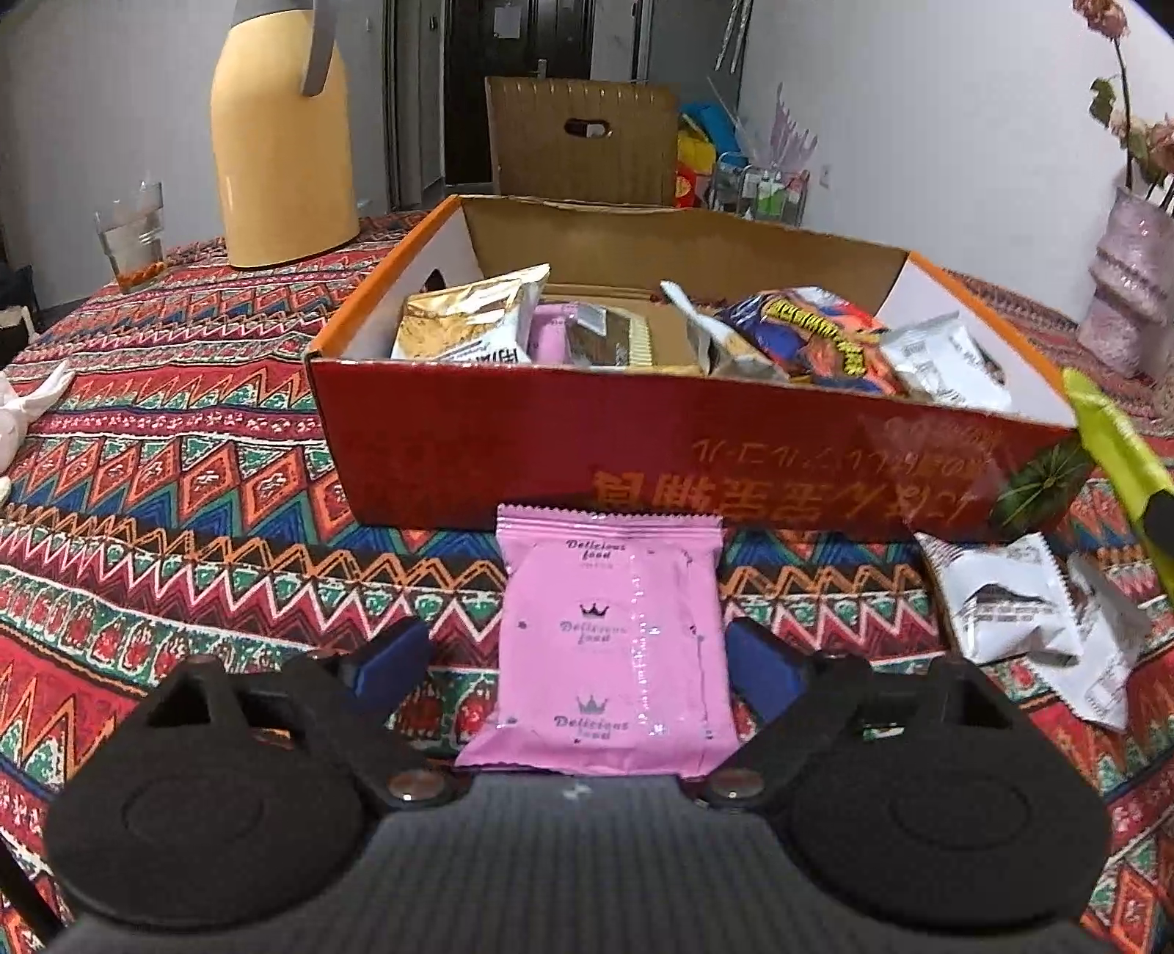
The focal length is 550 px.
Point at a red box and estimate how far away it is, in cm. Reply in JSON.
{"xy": [661, 470], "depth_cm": 17.2}
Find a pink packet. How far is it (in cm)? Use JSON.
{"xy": [606, 646], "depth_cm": 14.1}
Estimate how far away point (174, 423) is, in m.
0.239
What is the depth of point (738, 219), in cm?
31.9
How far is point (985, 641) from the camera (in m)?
0.146
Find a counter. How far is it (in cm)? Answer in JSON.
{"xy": [184, 456], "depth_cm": 21.5}
